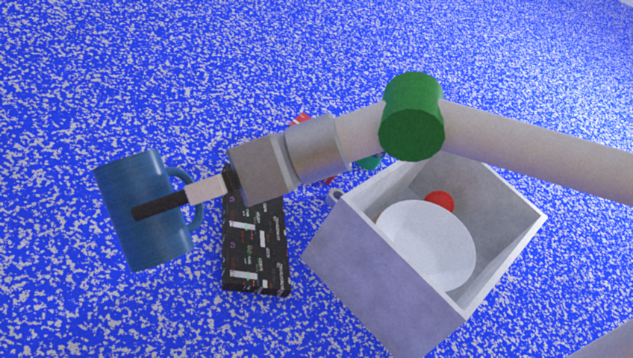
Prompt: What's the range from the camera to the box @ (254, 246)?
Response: 90.9 cm

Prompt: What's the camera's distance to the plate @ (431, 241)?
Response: 99.6 cm

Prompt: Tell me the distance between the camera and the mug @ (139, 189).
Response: 51.7 cm

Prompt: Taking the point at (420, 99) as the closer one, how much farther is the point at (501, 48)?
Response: 153.4 cm

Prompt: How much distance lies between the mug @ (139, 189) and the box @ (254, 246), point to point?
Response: 41.0 cm

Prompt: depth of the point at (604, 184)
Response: 46.8 cm

